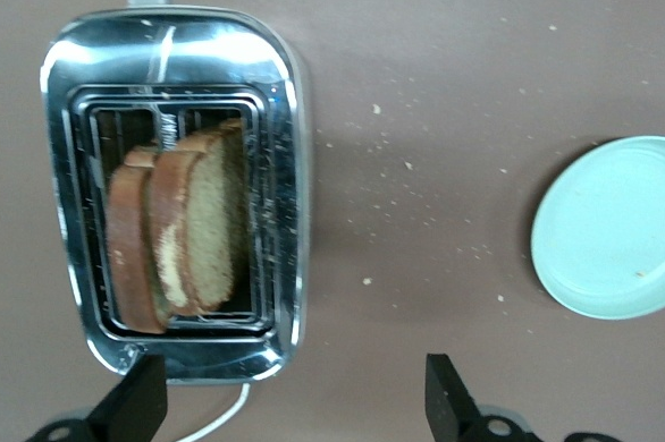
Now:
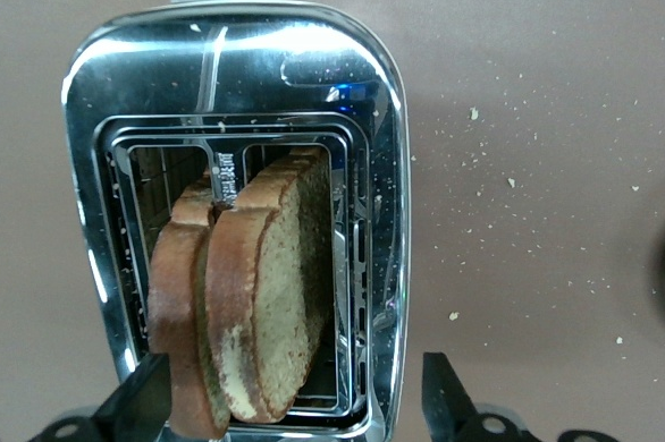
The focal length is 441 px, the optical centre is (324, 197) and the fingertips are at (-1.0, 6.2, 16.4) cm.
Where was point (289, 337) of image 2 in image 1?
[214, 255]
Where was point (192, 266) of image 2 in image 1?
[140, 189]
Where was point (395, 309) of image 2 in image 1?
[294, 234]
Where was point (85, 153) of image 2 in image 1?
[58, 113]
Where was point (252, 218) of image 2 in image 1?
[184, 154]
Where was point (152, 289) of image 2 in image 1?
[108, 204]
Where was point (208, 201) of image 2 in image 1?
[153, 151]
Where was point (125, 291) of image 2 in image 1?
[85, 226]
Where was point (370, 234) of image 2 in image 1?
[273, 176]
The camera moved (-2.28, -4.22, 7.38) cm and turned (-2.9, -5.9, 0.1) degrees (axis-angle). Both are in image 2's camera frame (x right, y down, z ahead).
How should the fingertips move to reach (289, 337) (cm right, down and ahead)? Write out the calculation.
Same point in image 1: (214, 255)
Lens distortion: small
Corrected for the turn = (214, 255) rotated by (2.9, 5.9, -0.1) degrees = (262, 232)
Shift in y = 232 − 337 = -105 px
Pixels from centre = 232 − 197 = 35 px
Depth = (focal length × move down − pixels from centre × move ahead) ÷ shift = (441 × (-4.22) − 35 × 7.38) ÷ (-105) = (-1861.02 − 258.3) ÷ (-105) = -2119.32 ÷ (-105) = 20.2 cm
Right of the camera = (x − centre x) × depth ÷ focal length = (289 − 324) × 20.2 ÷ 441 = -1.6 cm
Down from the camera = (y − centre y) × depth ÷ focal length = (337 − 197) × 20.2 ÷ 441 = 6.4 cm
Offset = (right, down, depth) − fingertips = (-1.6, 6.4, 20.2) − (-1.0, 6.2, 16.4) = (-0.6, 0.2, 3.8) cm
Between the fingers? no
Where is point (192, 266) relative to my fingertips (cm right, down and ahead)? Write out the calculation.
Same point in image 1: (140, 189)
Lens distortion: small
Corrected for the turn = (140, 189) rotated by (2.9, 5.9, -0.1) degrees = (191, 168)
Shift in y = 168 − 266 = -98 px
Pixels from centre = 168 − 197 = -29 px
Depth = (focal length × move down − pixels from centre × move ahead) ÷ shift = (441 × (-4.22) − (-29) × 7.38) ÷ (-98) = (-1861.02 − (-214.02)) ÷ (-98) = -1647 ÷ (-98) = 16.8 cm
Right of the camera = (x − centre x) × depth ÷ focal length = (192 − 324) × 16.8 ÷ 441 = -5.0 cm
Down from the camera = (y − centre y) × depth ÷ focal length = (266 − 197) × 16.8 ÷ 441 = 2.6 cm
Offset = (right, down, depth) − fingertips = (-5.0, 2.6, 16.8) − (-1.0, 6.2, 16.4) = (-4.0, -3.6, 0.4) cm
Between the fingers? no
